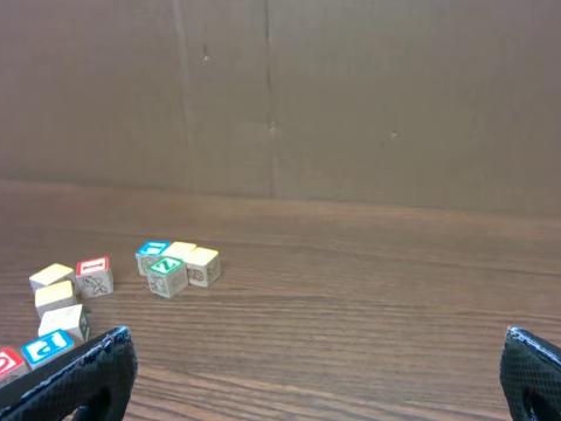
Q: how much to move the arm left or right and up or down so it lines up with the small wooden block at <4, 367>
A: Jog 23.6 cm to the left and 15.5 cm down.
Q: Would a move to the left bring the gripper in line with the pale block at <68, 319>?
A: yes
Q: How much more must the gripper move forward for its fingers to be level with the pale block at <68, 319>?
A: Looks like 18.7 cm.
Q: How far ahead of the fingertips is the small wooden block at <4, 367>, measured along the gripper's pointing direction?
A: About 13.4 cm, forward only.
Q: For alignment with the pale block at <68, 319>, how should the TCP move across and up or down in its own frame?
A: Aligning the claw with the pale block at <68, 319> in gripper coordinates takes 21.9 cm to the left and 15.5 cm down.
